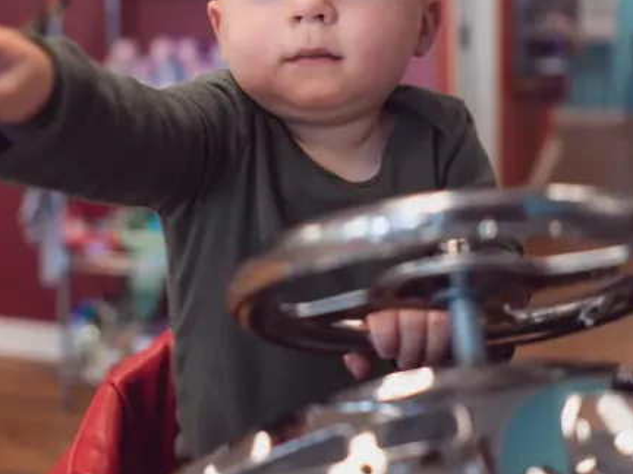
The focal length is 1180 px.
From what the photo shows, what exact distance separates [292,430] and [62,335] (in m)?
2.91

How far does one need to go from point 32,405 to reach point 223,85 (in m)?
2.45

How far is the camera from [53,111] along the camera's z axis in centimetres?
71

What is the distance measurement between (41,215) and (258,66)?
263 cm

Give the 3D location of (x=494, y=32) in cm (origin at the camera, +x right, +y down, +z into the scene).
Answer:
(73, -84, 487)

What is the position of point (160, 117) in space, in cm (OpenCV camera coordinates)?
(-12, -9, 90)

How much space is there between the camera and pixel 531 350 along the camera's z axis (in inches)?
132

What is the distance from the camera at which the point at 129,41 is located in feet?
11.0

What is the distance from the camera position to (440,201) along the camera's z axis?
64 centimetres

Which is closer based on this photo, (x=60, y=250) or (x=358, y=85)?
(x=358, y=85)

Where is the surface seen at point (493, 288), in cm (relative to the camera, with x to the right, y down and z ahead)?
(12, 4, 81)

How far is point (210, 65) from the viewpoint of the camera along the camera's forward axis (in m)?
3.20

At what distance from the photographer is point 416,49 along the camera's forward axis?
106 centimetres

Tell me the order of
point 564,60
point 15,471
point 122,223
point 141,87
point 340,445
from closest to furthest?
point 340,445 → point 141,87 → point 15,471 → point 122,223 → point 564,60

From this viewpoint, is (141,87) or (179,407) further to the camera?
(179,407)

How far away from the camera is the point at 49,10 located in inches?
132

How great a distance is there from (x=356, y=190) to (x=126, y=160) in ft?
0.97

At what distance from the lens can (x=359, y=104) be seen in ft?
3.35

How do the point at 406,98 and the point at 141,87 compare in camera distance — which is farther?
the point at 406,98

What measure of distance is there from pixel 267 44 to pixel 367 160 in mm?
193

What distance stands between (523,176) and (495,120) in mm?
1306

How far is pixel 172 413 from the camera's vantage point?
1.30 m

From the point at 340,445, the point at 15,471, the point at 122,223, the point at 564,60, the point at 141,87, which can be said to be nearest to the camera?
the point at 340,445
